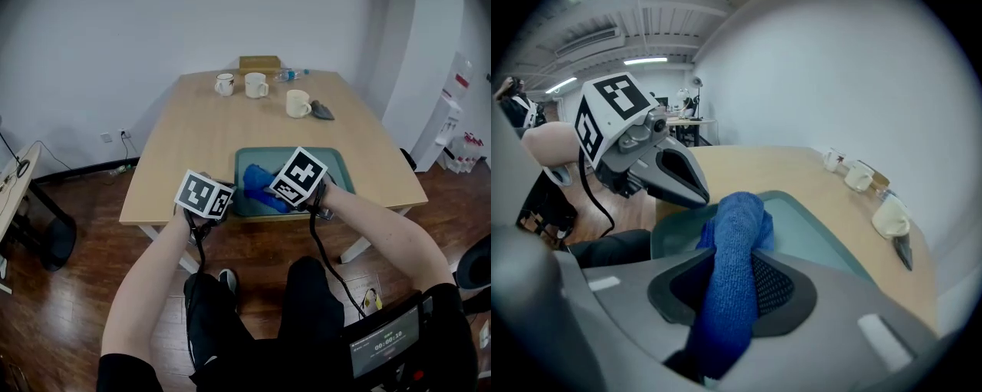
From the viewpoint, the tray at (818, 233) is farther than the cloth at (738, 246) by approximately 3 inches.
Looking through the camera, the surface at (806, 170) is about 15 inches away.
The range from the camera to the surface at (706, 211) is 7 inches.
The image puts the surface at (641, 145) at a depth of 4 inches.
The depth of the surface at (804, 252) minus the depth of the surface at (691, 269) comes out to 3 inches.
